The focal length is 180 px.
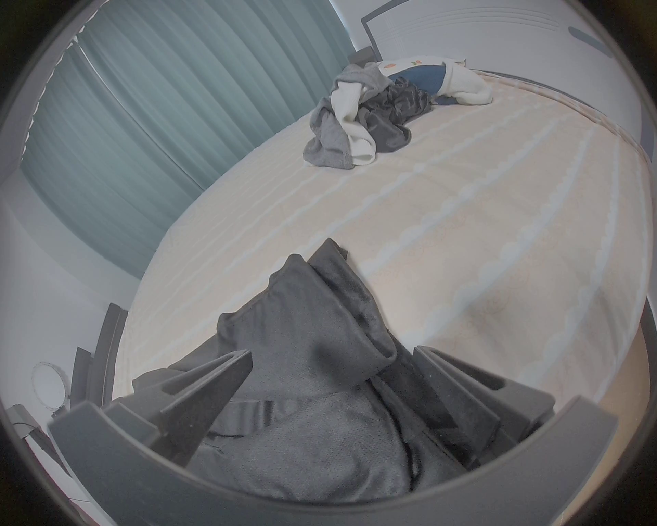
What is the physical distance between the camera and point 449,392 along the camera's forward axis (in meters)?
0.054

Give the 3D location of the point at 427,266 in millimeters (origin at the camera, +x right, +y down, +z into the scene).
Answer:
(84, 3, 139)

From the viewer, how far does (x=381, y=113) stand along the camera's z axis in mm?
245

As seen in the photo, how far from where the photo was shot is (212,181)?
129.6cm

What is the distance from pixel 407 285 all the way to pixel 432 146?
0.237 meters

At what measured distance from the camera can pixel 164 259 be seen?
24.89 inches

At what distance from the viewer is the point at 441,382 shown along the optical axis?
0.197ft

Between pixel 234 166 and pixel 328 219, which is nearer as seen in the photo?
pixel 328 219

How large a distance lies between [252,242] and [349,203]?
175 millimetres

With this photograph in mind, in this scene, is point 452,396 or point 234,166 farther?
point 234,166

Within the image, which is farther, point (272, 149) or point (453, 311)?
point (272, 149)

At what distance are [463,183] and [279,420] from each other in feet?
0.954

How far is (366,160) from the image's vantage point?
0.261 m

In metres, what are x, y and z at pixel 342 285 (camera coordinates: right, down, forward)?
(0.012, 0.019, 0.151)

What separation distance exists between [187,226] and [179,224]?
14.59 inches

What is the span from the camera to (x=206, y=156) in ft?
3.726

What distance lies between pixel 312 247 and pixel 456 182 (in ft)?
0.620

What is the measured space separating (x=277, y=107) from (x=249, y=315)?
155.9cm

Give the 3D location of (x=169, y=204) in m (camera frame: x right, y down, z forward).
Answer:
(-1.475, -0.546, 1.262)

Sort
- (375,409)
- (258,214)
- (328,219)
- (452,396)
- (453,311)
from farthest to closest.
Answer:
(258,214), (328,219), (453,311), (375,409), (452,396)

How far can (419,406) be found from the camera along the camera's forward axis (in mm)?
84

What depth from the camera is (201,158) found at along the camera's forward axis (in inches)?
44.34

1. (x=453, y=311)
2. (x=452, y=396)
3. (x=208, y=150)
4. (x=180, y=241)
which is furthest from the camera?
(x=208, y=150)
